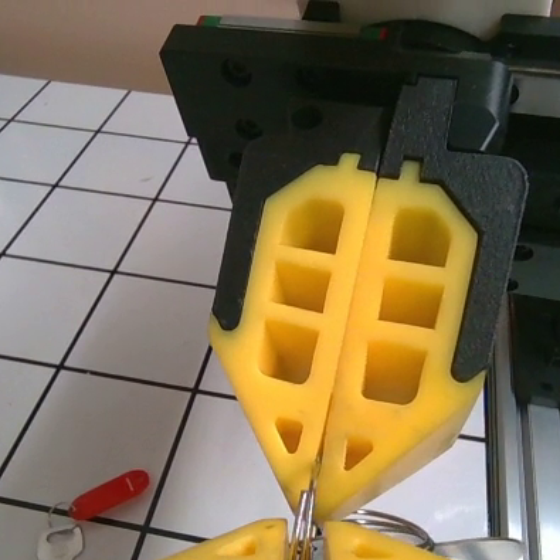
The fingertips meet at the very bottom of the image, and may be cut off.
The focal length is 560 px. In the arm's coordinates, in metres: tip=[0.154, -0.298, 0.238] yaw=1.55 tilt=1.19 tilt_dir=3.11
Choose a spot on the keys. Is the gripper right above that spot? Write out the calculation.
Keys: pixel (109, 494)
Where the gripper would land: below the image
Offset right in the image ≈ -0.107 m
Offset up in the image ≈ 0.117 m
Image right, in the arm's axes = (cos(yaw), sin(yaw)) = (cos(1.55), sin(1.55)) = (0.021, 1.000)
Image up, in the arm's axes = (-sin(yaw), cos(yaw)) = (-1.000, 0.021)
Move = offset right * image right + offset up * image up = -0.107 * (0.021, 1.000) + 0.117 * (-1.000, 0.021) = (-0.119, -0.105) m
New position = tip + move = (0.154, -0.298) + (-0.119, -0.105) = (0.035, -0.403) m
Distance to move = sqrt((-0.119)^2 + (-0.105)^2) = 0.159 m
Lined up (within 0.02 m)? 0.159 >= 0.02, so no
